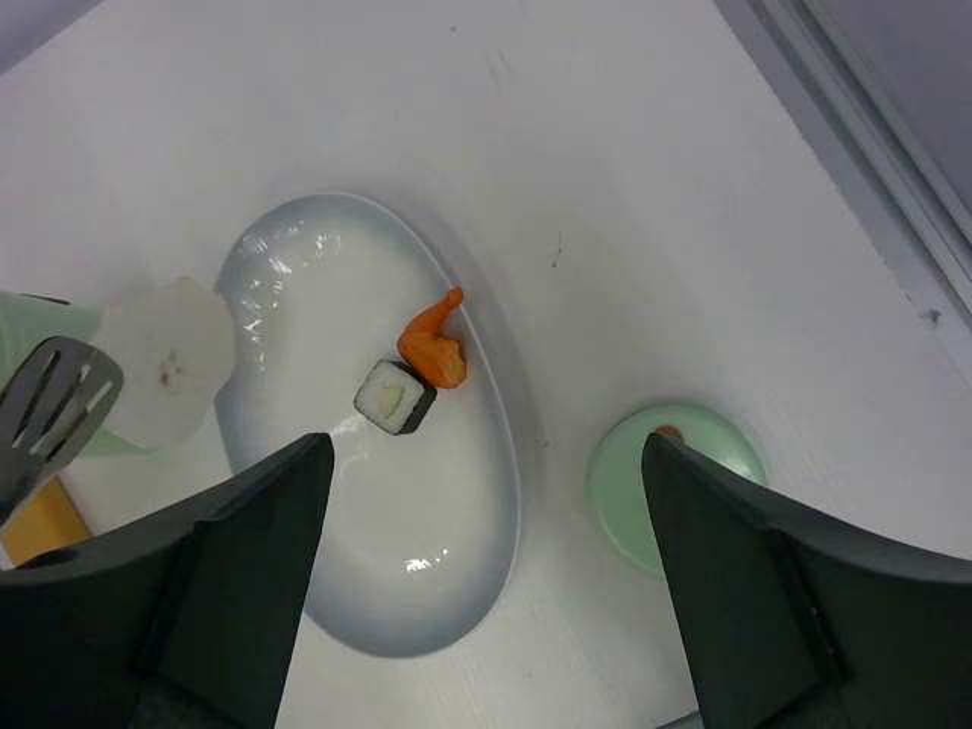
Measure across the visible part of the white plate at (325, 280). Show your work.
Real span ~ 31.0 cm
Edge pixels: (262, 217), (468, 630)
Span in pixels = sqrt((468 - 262)**2 + (630 - 217)**2) = 462 px
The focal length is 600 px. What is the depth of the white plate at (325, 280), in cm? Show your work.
Depth = focal length * real span / span in pixels = 600 * 31.0 / 462 = 40.3 cm
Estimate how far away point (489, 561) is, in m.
0.375
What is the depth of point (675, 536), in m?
0.124
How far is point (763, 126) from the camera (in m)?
0.381
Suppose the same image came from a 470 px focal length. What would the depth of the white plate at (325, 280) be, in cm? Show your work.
Depth = focal length * real span / span in pixels = 470 * 31.0 / 462 = 31.5 cm
